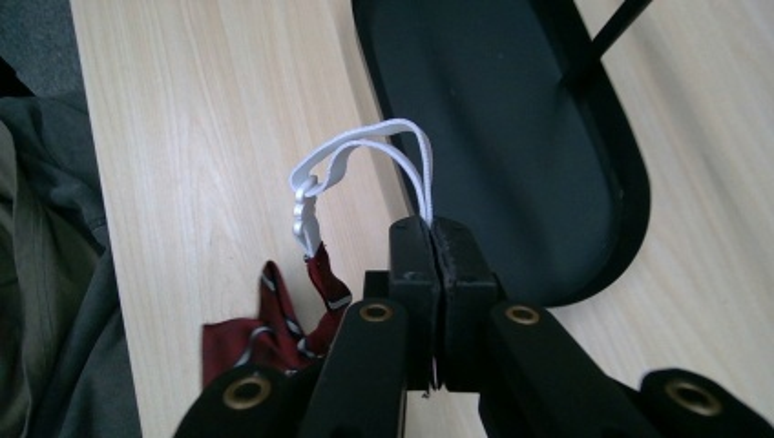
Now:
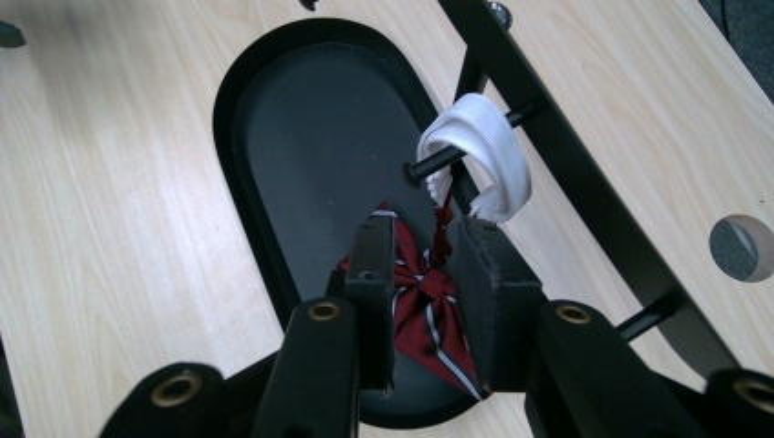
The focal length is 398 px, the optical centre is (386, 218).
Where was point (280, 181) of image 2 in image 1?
[403, 64]
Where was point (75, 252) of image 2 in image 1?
[182, 102]
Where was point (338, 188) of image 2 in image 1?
[461, 79]
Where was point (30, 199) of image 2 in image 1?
[139, 44]
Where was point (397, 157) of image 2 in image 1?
[522, 57]
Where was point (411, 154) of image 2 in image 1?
[537, 55]
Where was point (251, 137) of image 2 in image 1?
[376, 18]
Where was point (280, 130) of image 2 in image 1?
[407, 16]
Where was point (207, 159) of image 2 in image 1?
[328, 33]
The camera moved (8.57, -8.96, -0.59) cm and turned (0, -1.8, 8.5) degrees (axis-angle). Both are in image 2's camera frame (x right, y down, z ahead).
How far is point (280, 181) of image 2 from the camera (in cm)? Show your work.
Same point in image 1: (403, 64)
Lens distortion: small
Without the rotation = (403, 64) rotated by (0, 1.8, -8.5) degrees = (393, 62)
Parallax in y = 62 - 181 = -119 px
Pixels from centre = 62 - 218 = -156 px
Depth = (focal length × move down - pixels from centre × move ahead) / parallax = (398 × (-8.96) - (-156) × (-0.59)) / (-119) = (-3566.08 - 92.04) / (-119) = -3658.12 / (-119) = 30.7 cm
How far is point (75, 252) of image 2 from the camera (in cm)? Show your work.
Same point in image 1: (182, 102)
Lens distortion: small
Without the rotation = (182, 102) rotated by (0, 1.8, -8.5) degrees = (183, 134)
Parallax in y = 134 - 252 = -118 px
Pixels from centre = 134 - 218 = -84 px
Depth = (focal length × move down - pixels from centre × move ahead) / parallax = (398 × (-8.96) - (-84) × (-0.59)) / (-118) = (-3566.08 - 49.56) / (-118) = -3615.64 / (-118) = 30.6 cm
